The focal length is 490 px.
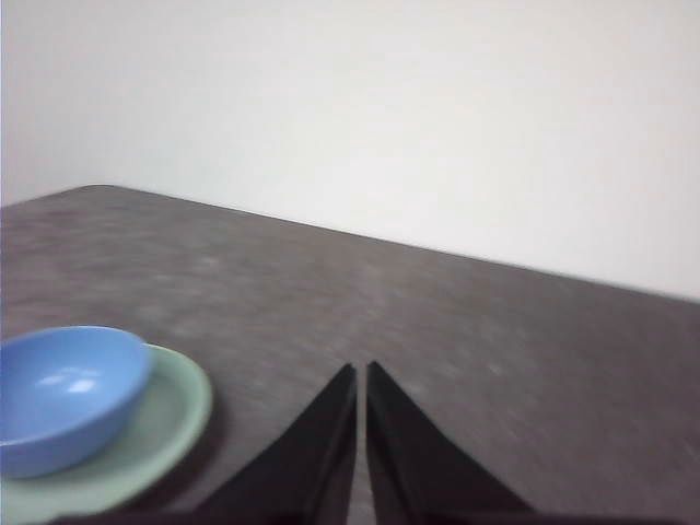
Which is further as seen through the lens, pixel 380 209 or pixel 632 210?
pixel 380 209

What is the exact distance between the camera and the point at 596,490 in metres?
0.359

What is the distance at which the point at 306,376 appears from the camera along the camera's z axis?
1.516ft

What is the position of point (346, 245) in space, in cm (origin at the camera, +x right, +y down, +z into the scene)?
(-1.9, -2.4, 75.7)

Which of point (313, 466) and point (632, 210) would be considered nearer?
point (313, 466)

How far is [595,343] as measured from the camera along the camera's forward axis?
53.8 centimetres

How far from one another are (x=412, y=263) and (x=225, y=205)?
361mm

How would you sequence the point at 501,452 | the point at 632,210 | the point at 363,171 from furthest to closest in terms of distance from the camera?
the point at 363,171 > the point at 632,210 > the point at 501,452

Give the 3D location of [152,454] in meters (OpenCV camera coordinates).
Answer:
(-0.150, 0.141, 0.360)

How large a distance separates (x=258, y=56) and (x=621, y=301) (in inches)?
23.97

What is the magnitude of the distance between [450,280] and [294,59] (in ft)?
1.274

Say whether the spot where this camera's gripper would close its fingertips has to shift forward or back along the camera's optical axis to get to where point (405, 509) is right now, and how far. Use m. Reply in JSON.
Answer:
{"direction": "back", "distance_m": 0.049}

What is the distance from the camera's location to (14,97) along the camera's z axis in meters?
0.945

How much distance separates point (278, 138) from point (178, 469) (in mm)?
540

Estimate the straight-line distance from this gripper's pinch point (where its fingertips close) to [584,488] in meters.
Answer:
0.319

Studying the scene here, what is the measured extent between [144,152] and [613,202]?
2.490 ft

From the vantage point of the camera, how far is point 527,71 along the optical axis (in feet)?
2.015

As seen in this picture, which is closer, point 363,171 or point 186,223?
point 363,171

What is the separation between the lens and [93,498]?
31.3cm

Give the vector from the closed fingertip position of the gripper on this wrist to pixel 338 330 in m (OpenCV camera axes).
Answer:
(-0.023, 0.047, 0.414)

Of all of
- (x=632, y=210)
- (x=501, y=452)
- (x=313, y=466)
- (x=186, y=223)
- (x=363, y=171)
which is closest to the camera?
(x=313, y=466)

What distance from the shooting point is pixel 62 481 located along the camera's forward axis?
0.343 metres

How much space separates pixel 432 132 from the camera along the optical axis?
68.5cm

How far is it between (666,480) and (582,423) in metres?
0.071

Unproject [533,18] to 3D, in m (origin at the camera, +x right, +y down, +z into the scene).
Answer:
(0.208, -0.290, 0.590)

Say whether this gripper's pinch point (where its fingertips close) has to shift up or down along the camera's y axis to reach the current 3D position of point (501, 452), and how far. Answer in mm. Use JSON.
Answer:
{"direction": "down", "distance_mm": 121}

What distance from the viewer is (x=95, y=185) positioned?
961 millimetres
